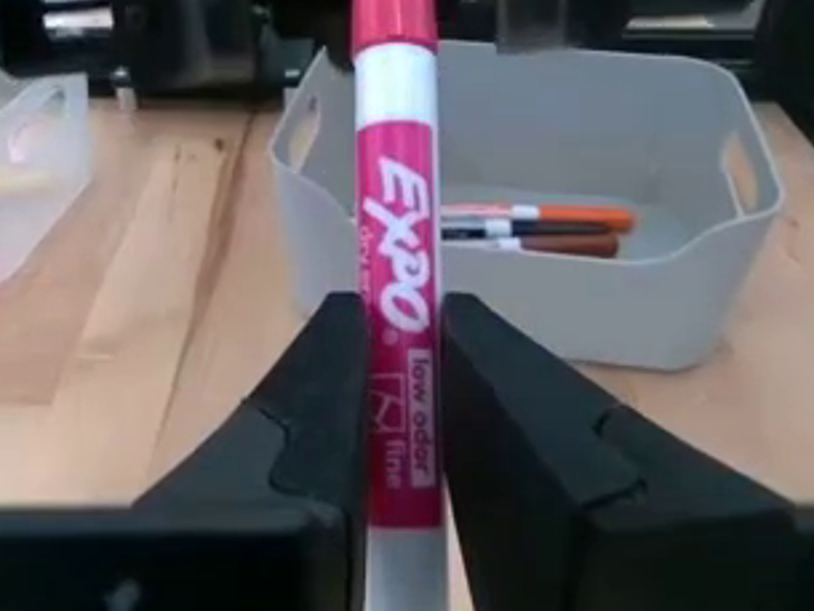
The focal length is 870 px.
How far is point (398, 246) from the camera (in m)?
0.10
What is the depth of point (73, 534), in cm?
3.5
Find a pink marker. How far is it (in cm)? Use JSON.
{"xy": [390, 158], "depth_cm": 10.8}
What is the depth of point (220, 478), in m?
0.06
